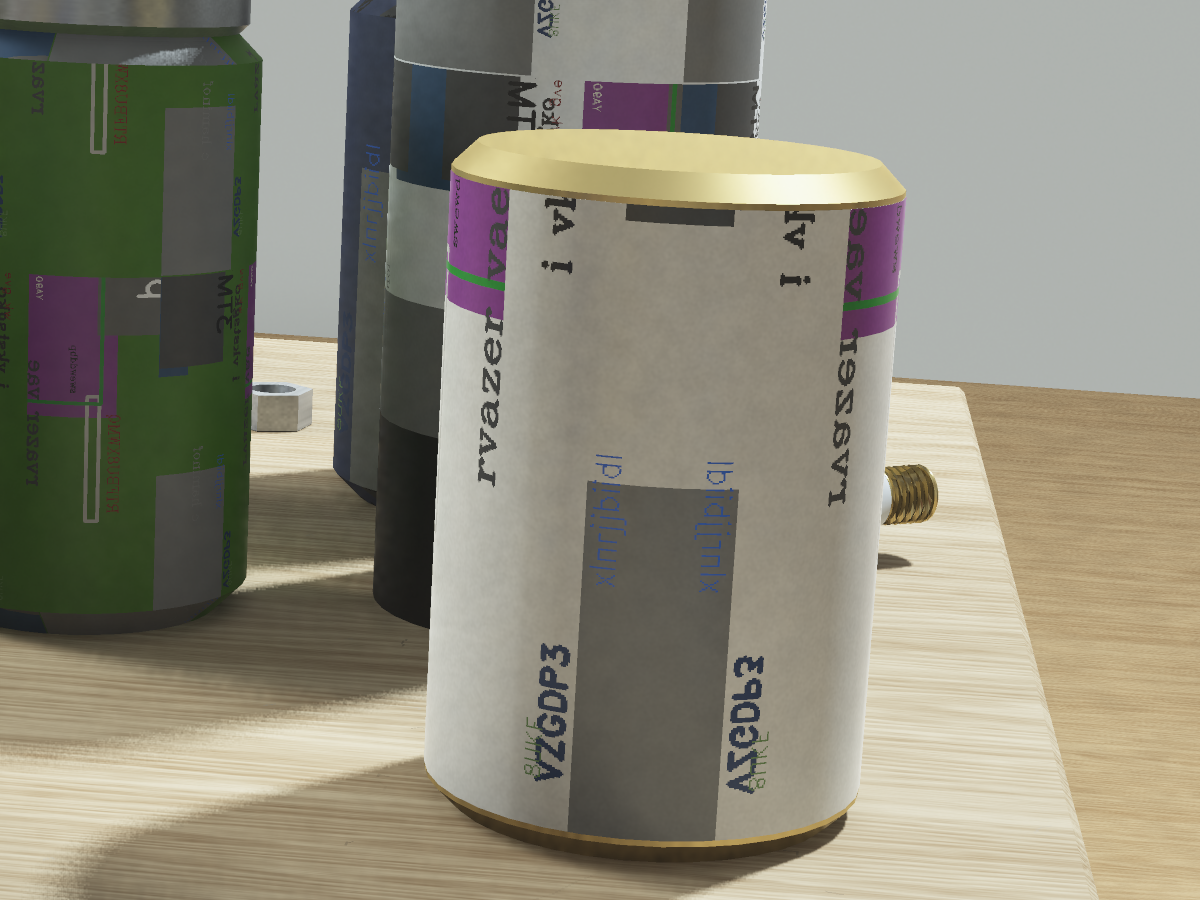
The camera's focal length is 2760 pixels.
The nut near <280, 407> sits 75 cm from the camera.
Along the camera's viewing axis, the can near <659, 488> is 42 cm out.
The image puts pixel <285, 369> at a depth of 84 cm.
